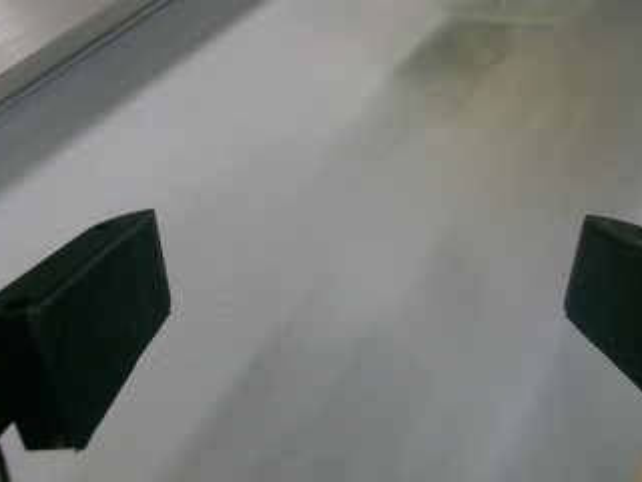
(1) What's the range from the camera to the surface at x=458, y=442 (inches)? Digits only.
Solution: 4.7
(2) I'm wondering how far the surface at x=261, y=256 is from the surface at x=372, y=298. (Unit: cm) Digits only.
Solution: 4.1
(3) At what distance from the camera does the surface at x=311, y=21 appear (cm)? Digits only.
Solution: 21.7
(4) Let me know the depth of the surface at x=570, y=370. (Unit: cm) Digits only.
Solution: 12.6
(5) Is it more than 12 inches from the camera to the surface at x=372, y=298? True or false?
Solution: False.
